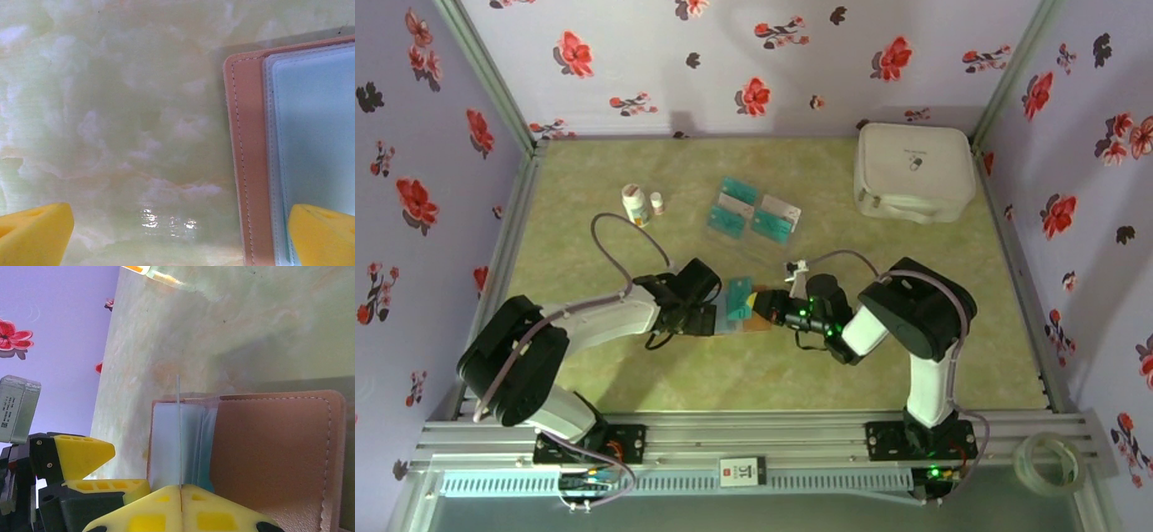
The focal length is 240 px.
Operator: How far away does the thin sheet at (180, 433) sit from the point where this was shot? [centimeters] Round it. Just the number.
Robot: 14
Operator: Now find how far point (248, 357) is from the thin sheet at (180, 433). [centimeters] Round it. Just the number.
Robot: 6
Operator: Please determine how far apart point (195, 281) and point (60, 322) are. [centimeters] Round it. Just the number.
Robot: 53
Operator: is point (195, 281) behind point (60, 322) depth-wise
Reply YES or NO.
Robot: NO.
Operator: Which is farther away in this picture, point (160, 498) or point (275, 341)?
Robot: point (275, 341)
